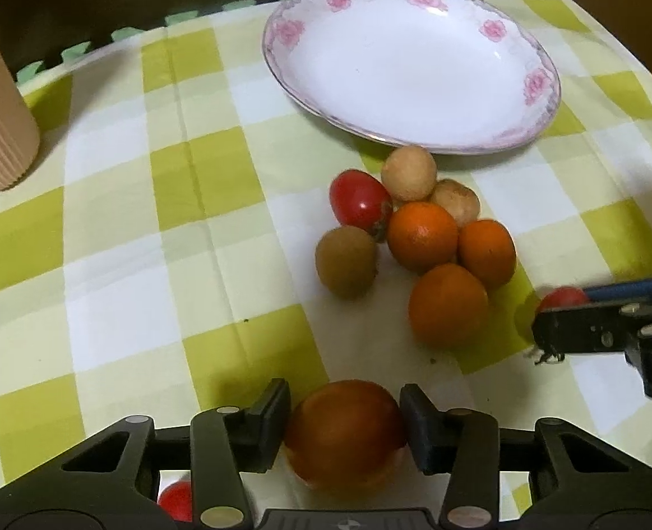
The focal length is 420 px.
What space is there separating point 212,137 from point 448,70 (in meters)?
0.16

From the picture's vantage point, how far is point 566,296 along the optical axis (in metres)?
0.16

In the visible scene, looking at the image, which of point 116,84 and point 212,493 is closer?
point 212,493

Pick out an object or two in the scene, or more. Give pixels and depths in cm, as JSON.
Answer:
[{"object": "big tomato", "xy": [346, 439], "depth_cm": 11.8}, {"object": "checked cloth", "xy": [114, 231], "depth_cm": 19.9}, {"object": "plate", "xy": [540, 86], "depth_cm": 22.6}]

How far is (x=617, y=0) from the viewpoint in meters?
0.58

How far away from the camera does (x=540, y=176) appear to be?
22.7cm

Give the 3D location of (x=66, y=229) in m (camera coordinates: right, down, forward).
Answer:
(-0.143, -0.022, 0.199)

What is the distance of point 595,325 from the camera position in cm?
12.9

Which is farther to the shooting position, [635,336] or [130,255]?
[130,255]

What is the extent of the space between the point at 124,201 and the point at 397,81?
179 mm

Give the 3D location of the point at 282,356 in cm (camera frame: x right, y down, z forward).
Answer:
(-1.9, 3.9, 17.6)

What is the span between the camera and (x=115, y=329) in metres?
0.18

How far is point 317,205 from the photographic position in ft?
0.69

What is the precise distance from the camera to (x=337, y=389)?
0.423 feet

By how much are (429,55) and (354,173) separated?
0.13 meters

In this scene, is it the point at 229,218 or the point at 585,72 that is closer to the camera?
the point at 229,218

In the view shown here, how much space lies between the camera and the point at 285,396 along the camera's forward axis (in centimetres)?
13.1

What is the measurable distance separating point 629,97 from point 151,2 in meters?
0.40
